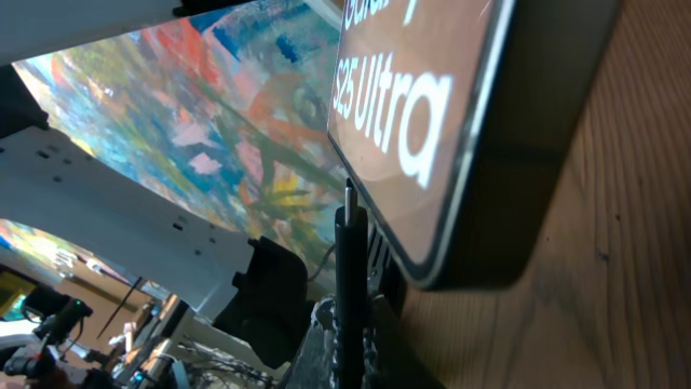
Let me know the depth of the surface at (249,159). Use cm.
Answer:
Looks like 114.0 centimetres.
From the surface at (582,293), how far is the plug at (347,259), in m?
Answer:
Approximately 0.228 metres.
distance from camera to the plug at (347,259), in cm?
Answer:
Close to 8.2 centimetres.
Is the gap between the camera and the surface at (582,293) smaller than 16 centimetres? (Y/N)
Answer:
N
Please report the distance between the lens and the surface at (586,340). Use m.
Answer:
I'd say 0.216 metres.
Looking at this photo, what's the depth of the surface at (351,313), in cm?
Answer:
The surface at (351,313) sits about 8.2 centimetres away.
